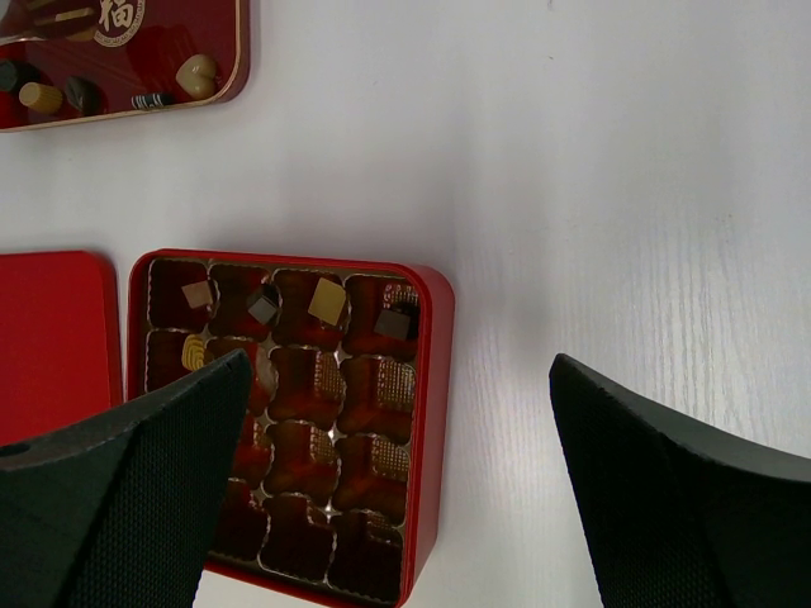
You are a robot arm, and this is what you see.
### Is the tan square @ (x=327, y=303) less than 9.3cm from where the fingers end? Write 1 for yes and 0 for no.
0

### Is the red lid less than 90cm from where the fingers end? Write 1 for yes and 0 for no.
1

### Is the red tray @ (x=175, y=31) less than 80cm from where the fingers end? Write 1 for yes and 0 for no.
1

